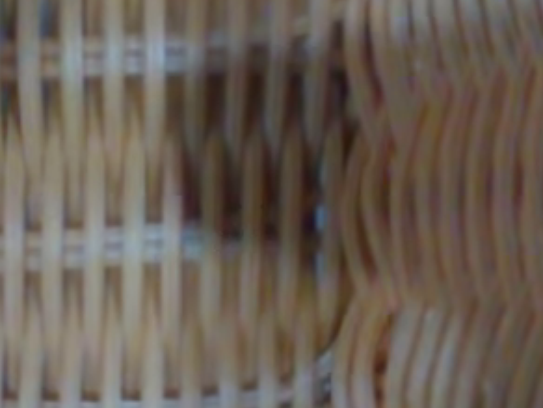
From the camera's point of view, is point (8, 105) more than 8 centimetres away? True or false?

true

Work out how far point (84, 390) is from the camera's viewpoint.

About 15 centimetres from the camera.

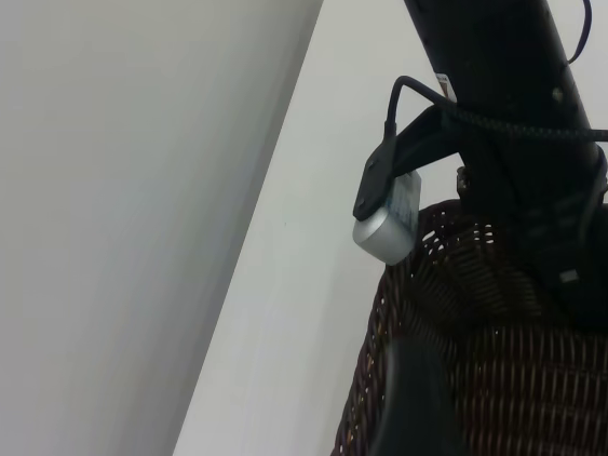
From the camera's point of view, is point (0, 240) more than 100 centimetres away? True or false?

false

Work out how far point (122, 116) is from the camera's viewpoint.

About 53 centimetres from the camera.

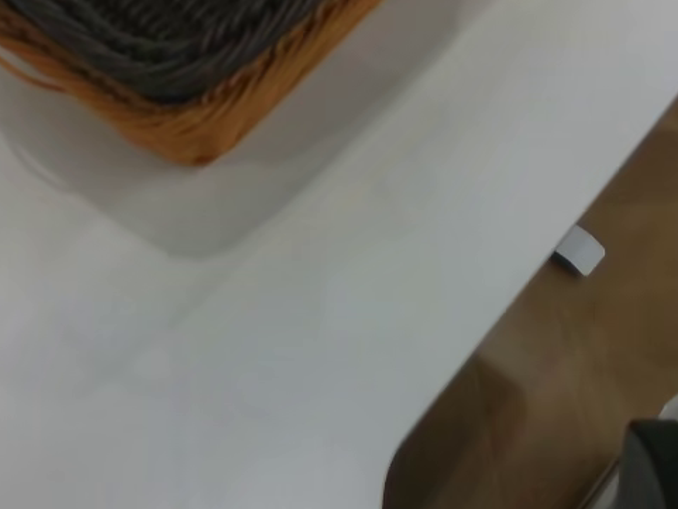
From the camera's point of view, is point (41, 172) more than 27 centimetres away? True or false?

true

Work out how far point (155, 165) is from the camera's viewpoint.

About 43 centimetres from the camera.

